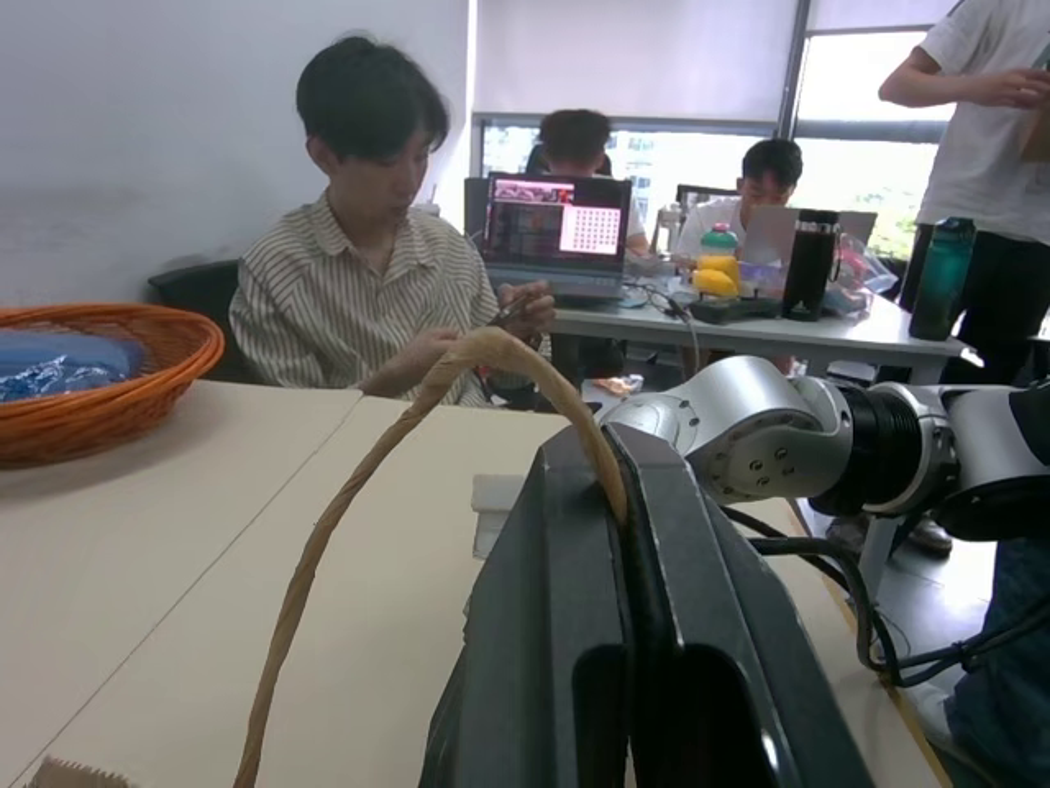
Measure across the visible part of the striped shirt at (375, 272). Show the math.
Real span ≈ 38.8 cm
Edge pixels: (237, 337), (458, 233)
Apparent span = sqrt((458 - 237)^2 + (337 - 233)^2) = 244 px
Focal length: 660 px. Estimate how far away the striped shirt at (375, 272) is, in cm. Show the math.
Depth = focal length * real span / apparent span = 660 * 38.8 / 244 = 105.0 cm
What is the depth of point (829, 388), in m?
0.321
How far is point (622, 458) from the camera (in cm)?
8.0
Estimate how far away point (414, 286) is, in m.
1.022
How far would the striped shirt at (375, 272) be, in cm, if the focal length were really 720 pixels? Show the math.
Depth = focal length * real span / apparent span = 720 * 38.8 / 244 = 114.5 cm
